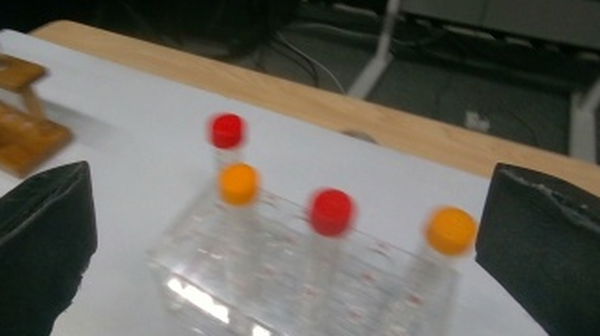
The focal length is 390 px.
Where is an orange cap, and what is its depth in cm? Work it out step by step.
Location: (452, 228)
Edge pixels: (441, 252), (462, 210)
Apparent span = sqrt((462 - 441)^2 + (252 - 210)^2) = 47 px
Real span ≈ 2.2 cm
Depth = focal length * real span / apparent span = 390 * 2.2 / 47 = 18.3 cm
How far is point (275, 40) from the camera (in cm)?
190.1
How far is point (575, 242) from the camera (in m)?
0.07
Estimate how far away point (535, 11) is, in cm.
135.4
